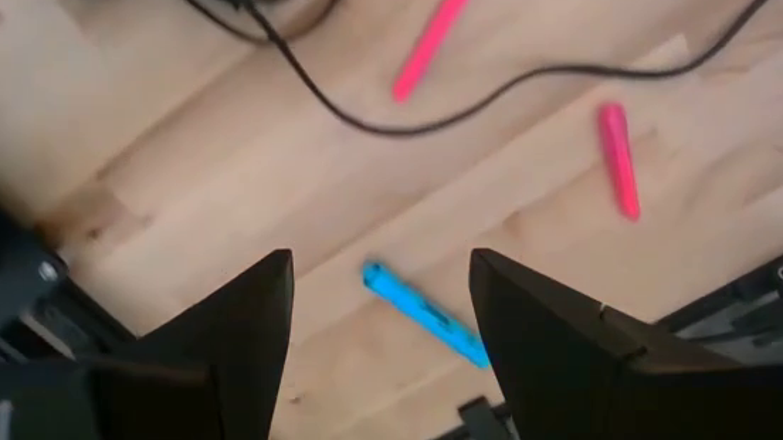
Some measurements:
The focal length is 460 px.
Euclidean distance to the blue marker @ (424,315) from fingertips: 227 millimetres
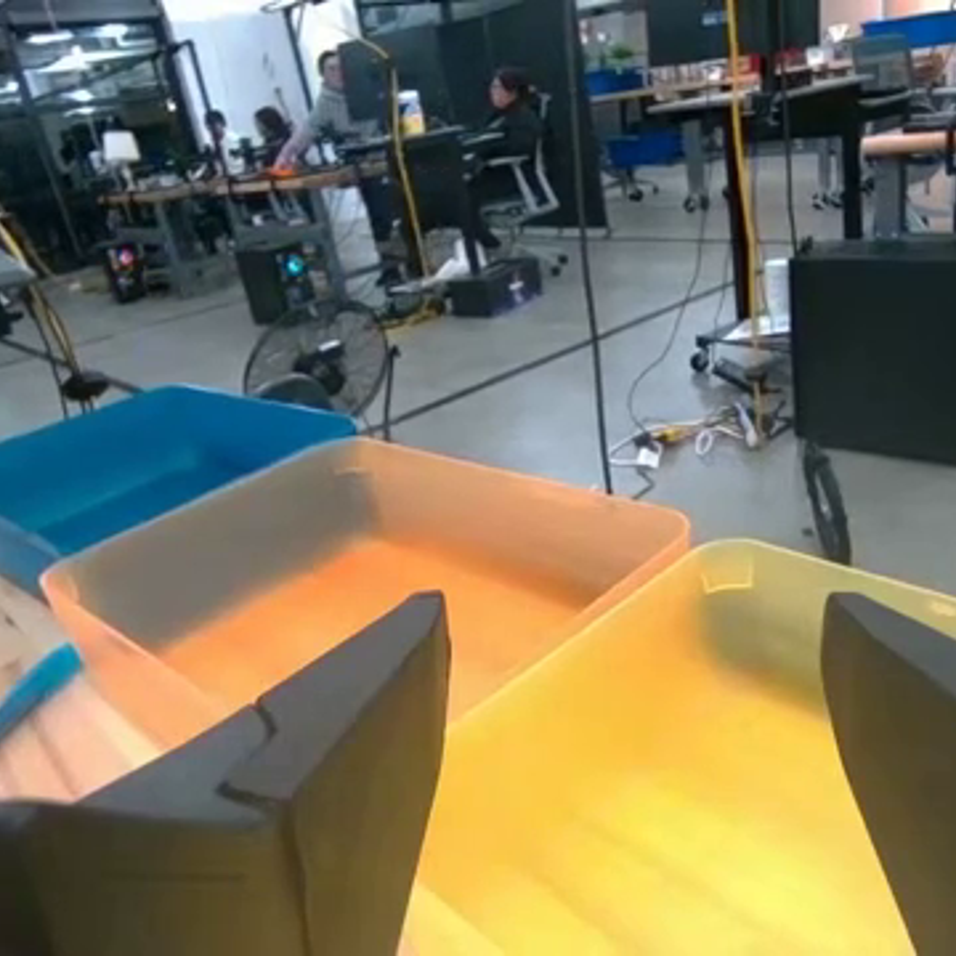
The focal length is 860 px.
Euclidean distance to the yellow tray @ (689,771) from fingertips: 230 millimetres
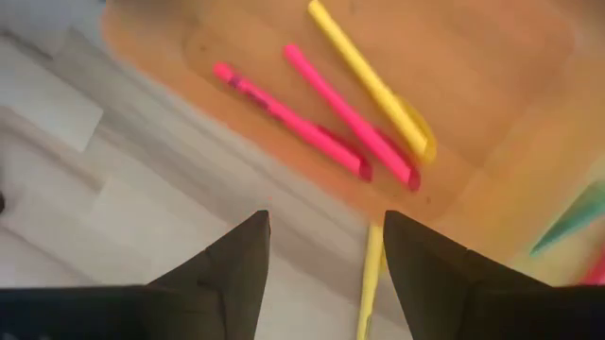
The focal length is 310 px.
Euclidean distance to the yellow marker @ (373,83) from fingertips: 137 millimetres
